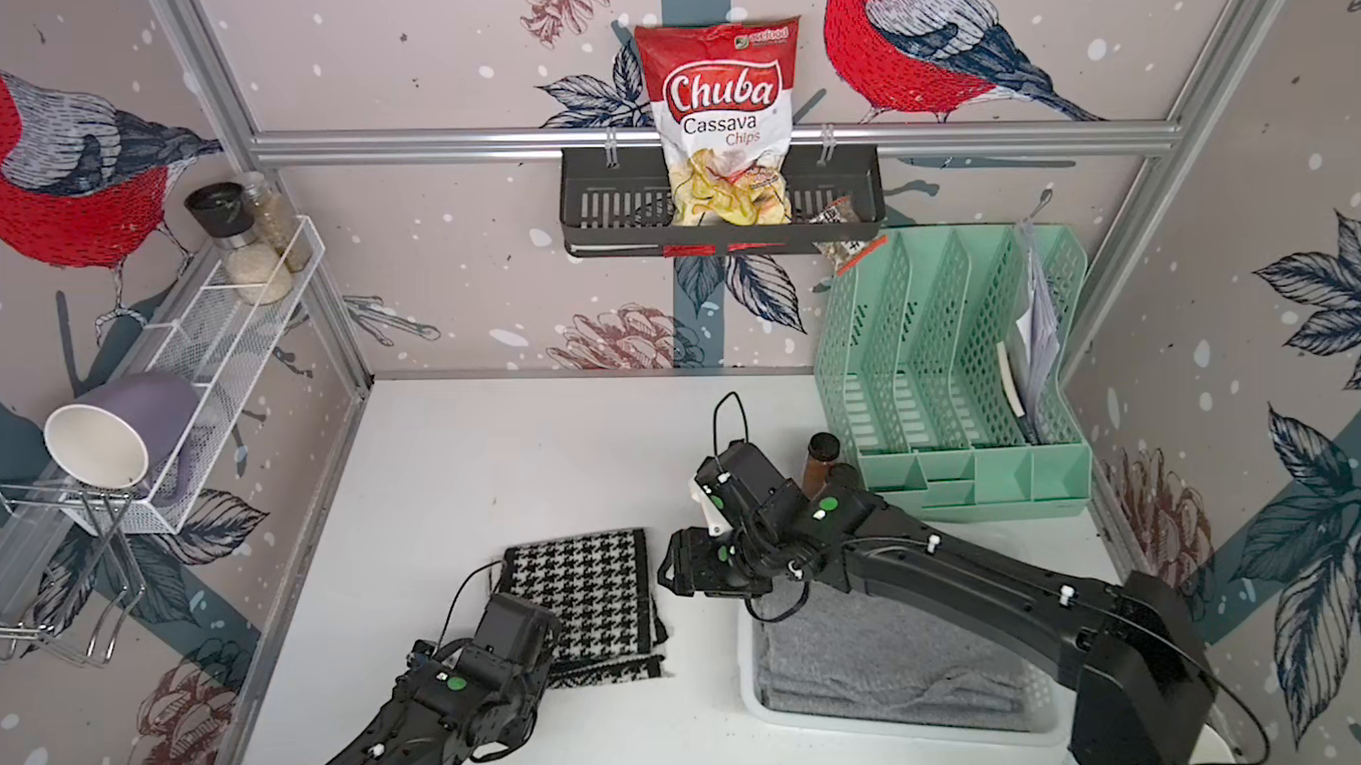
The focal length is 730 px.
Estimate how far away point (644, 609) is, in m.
0.907
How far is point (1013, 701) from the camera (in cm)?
79.1
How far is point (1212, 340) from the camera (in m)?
0.926
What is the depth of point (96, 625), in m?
0.653
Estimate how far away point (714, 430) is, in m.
0.650
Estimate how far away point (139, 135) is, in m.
0.792
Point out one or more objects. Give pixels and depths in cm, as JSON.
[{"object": "black lid spice jar", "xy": [259, 274], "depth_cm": 84.5}, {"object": "green desk file organizer", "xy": [938, 350], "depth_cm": 112.7}, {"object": "papers in organizer", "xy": [1028, 359], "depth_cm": 94.0}, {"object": "purple cup", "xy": [116, 435], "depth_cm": 61.9}, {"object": "glass jar on shelf", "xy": [273, 215], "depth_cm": 86.2}, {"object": "Chuba cassava chips bag", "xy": [726, 155], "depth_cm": 86.6}]
